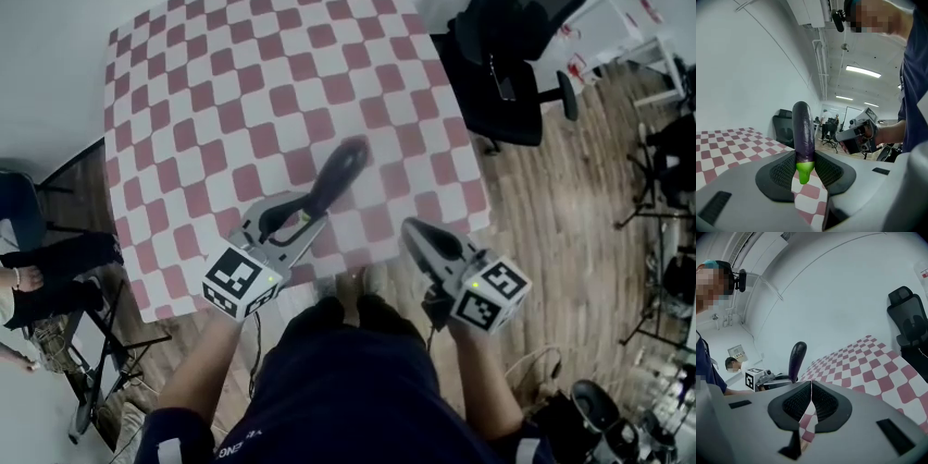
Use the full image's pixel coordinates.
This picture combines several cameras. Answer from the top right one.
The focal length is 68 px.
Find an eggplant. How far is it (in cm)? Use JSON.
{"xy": [802, 132], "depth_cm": 9.1}
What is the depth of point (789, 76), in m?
1.318
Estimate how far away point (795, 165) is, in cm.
8.7
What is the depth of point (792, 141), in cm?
135.9
